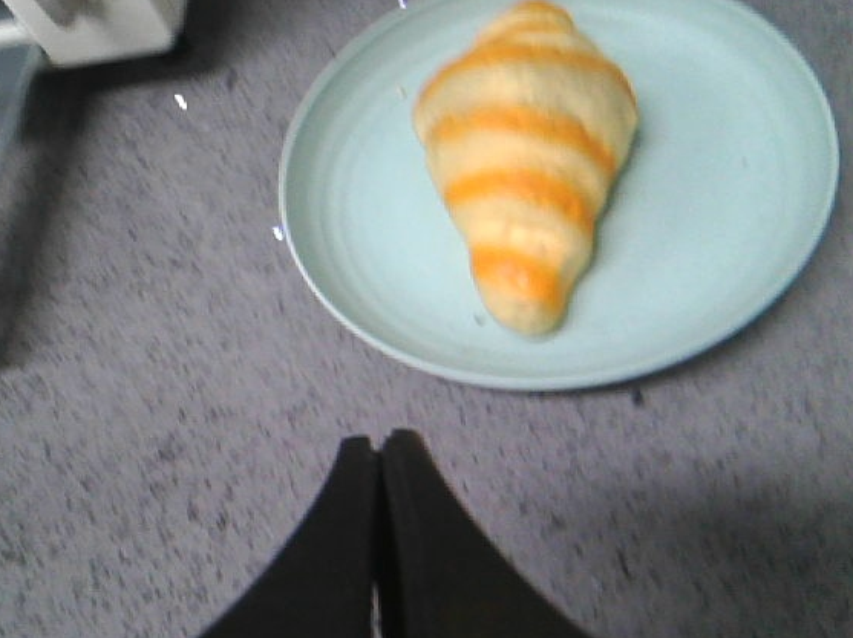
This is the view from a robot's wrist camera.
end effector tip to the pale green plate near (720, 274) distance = 0.19 m
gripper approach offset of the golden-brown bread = 0.16 m
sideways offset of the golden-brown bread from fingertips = right: 0.05 m
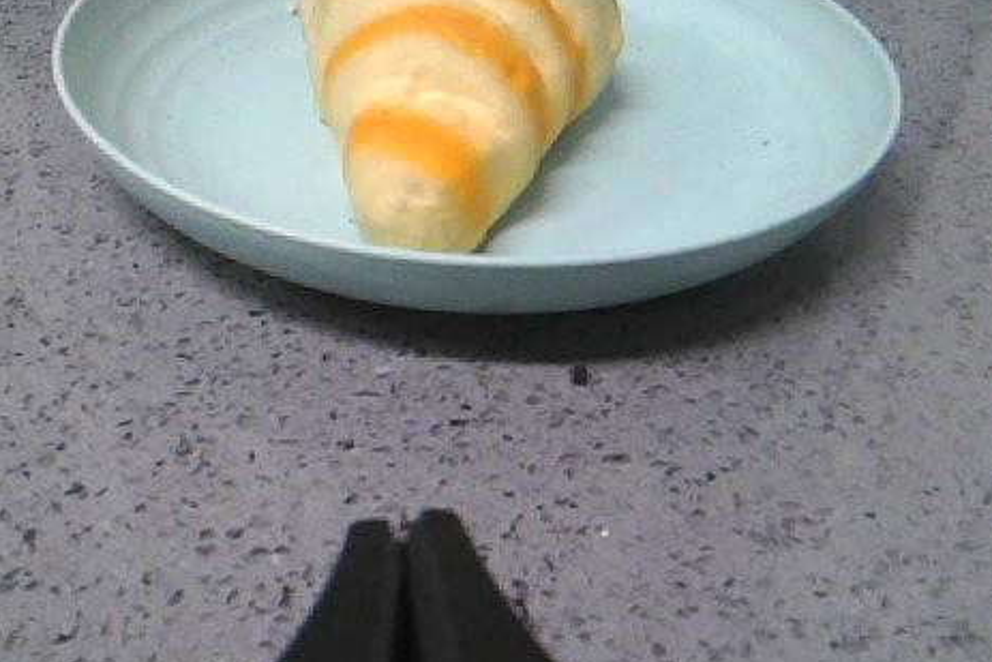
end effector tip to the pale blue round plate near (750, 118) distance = 0.20 m
